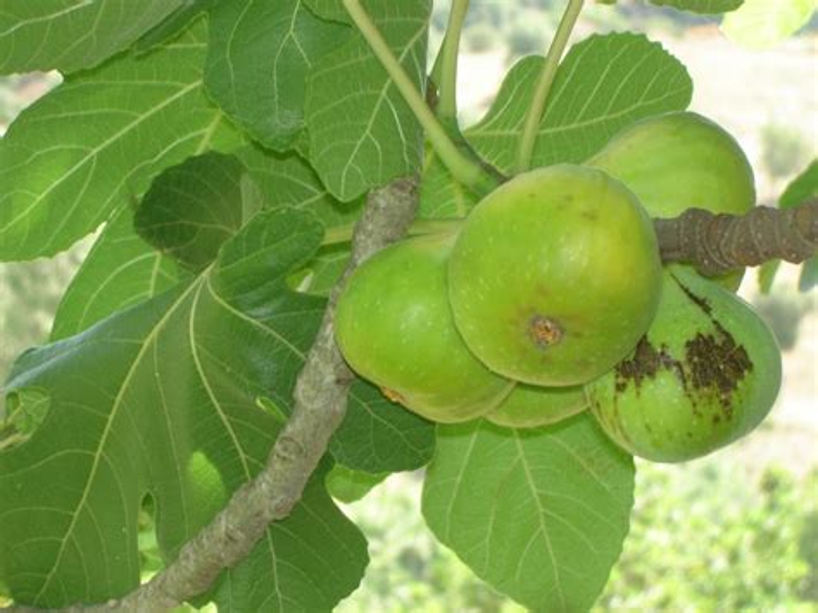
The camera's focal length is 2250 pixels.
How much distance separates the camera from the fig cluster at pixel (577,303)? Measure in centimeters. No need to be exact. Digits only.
49
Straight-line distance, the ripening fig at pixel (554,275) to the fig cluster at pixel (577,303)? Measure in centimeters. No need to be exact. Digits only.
1
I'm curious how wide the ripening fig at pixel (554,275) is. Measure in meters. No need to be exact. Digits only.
0.05
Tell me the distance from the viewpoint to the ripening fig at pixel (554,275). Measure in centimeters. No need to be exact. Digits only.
49
